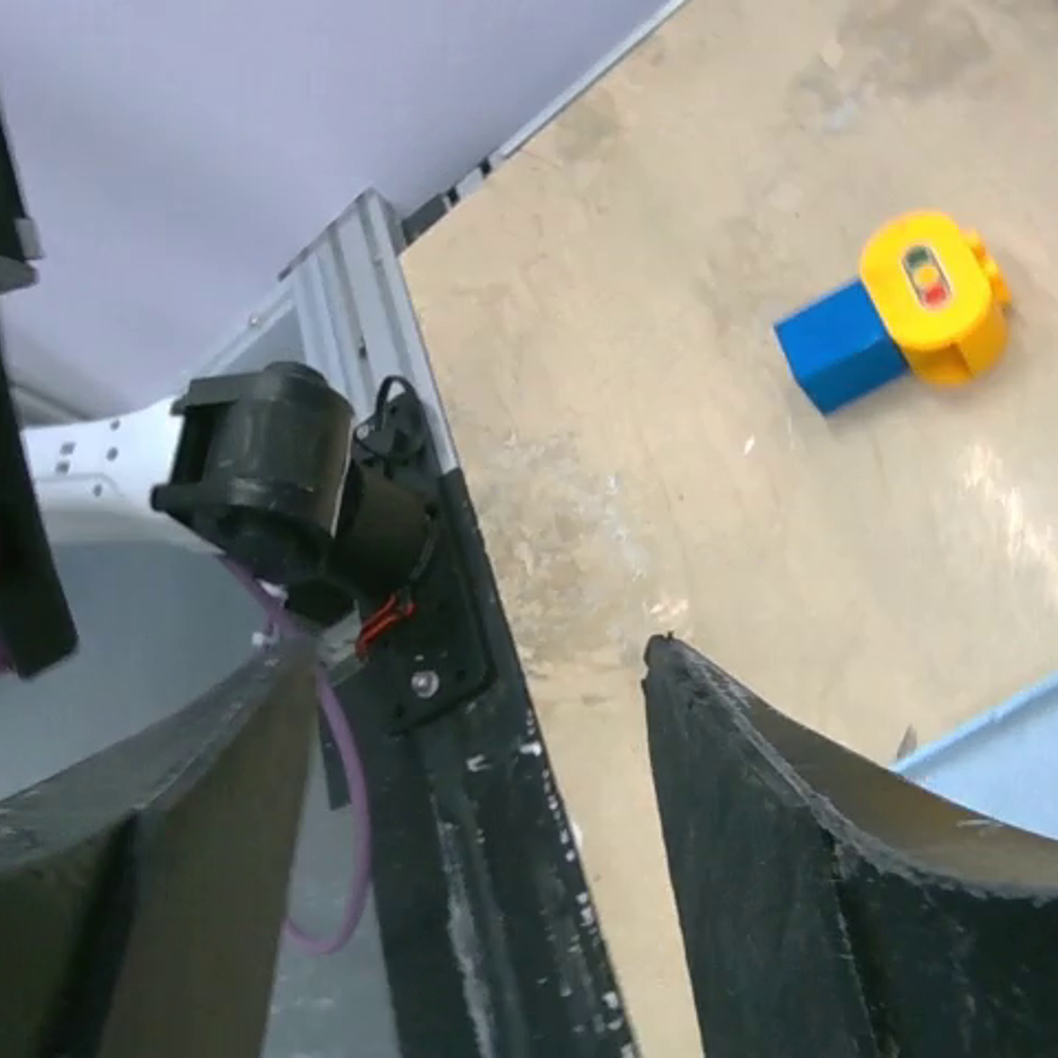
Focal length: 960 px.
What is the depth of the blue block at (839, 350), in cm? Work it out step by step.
Actual size ≈ 4.2 cm
Edges: (813, 302), (863, 393)
Apparent size = √((863 - 813)² + (393 - 302)²) = 104 px
Distance from the camera = focal length · actual size / apparent size = 960 · 4.2 / 104 = 38.8 cm
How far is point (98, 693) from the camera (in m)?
0.673
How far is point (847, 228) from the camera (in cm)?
42.7
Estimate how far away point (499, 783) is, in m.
0.438
